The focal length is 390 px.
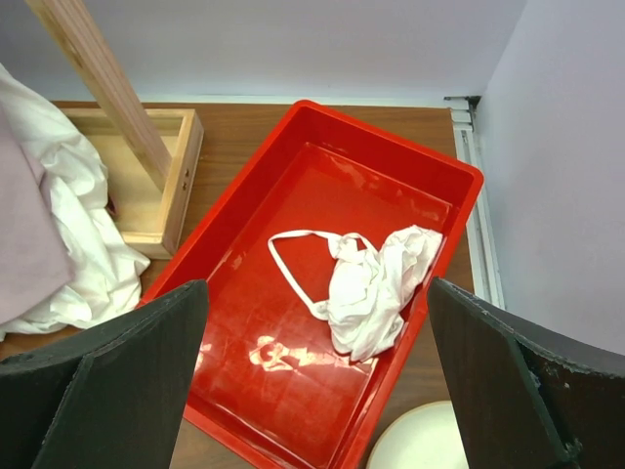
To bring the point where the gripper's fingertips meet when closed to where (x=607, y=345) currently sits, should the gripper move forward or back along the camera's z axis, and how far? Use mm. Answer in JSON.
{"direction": "forward", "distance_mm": 201}

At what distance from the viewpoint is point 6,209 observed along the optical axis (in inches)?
17.57

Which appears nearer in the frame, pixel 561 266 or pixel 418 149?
pixel 561 266

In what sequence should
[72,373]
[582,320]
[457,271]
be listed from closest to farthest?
1. [72,373]
2. [582,320]
3. [457,271]

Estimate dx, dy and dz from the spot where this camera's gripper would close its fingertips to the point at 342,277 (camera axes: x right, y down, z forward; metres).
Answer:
(0.029, 0.027, 0.327)

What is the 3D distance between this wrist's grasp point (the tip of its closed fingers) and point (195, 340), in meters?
0.048

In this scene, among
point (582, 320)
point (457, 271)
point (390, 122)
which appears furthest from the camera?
point (390, 122)

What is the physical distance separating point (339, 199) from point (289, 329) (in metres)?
0.207

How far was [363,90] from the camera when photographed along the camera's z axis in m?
0.691

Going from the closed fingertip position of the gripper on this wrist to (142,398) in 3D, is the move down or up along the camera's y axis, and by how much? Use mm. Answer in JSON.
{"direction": "down", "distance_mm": 21}

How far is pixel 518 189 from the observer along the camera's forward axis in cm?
53.9

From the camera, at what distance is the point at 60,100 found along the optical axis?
0.722 m

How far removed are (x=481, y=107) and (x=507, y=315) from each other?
68.2cm

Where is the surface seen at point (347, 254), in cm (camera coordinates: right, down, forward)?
(3.5, 1.8, 50.0)

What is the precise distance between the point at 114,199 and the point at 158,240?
0.477ft

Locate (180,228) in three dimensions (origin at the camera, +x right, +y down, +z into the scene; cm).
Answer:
(-20.4, -1.8, 55.9)

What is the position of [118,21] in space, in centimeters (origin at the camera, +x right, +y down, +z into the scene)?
(-31.7, -34.4, 59.7)

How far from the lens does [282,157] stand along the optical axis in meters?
0.581

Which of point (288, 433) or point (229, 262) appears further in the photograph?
point (229, 262)

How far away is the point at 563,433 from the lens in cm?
6.7

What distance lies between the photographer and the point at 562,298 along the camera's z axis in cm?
42.4

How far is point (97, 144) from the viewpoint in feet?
2.066

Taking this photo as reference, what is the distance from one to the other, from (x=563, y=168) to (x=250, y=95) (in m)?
0.526

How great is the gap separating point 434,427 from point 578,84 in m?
0.407

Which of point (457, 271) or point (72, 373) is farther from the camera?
point (457, 271)

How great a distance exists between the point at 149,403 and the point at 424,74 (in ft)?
2.235

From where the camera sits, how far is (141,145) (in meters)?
0.477
